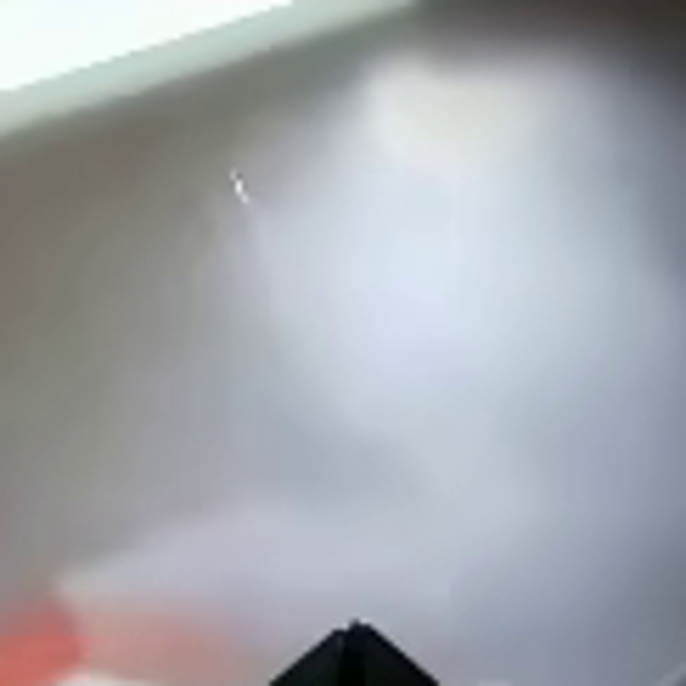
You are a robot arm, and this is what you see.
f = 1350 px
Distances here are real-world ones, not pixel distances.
Pixel (475, 480) and pixel (160, 559) are 13.3cm apart.
The distance separating pixel (42, 520) and pixel (14, 413) is roughly 4.1cm.
Measured from the camera, pixel (452, 295) is 56.0cm away.
Relative to the camera, pixel (531, 655) sits at a depth of 54.9cm.
